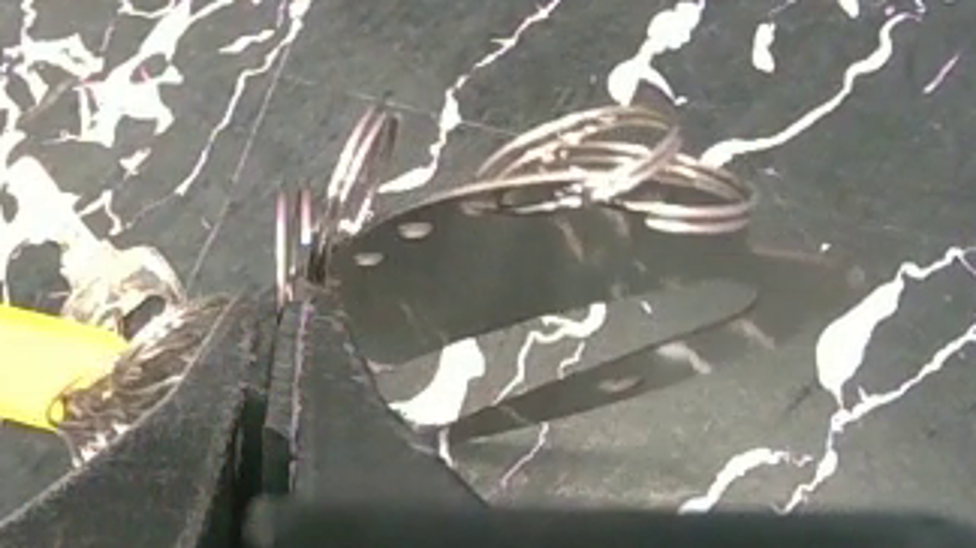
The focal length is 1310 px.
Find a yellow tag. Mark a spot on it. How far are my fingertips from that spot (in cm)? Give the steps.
Where the fingertips would meet: at (279, 325), depth: about 14.9 cm
Yellow tag: at (4, 353), depth: about 26.9 cm
Forward = object depth - fingertip depth = 26.9 - 14.9 = 12.0 cm
Right of the fingertips: about -6.3 cm
Down from the fingertips: about 2.0 cm
Straight-line distance = sqrt(forward^2 + right^2 + down^2) = sqrt(12.0^2 + (-6.3)^2 + 2.0^2) = 13.7 cm
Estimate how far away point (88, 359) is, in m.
0.265
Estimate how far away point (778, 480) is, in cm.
24.5
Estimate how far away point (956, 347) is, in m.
0.250
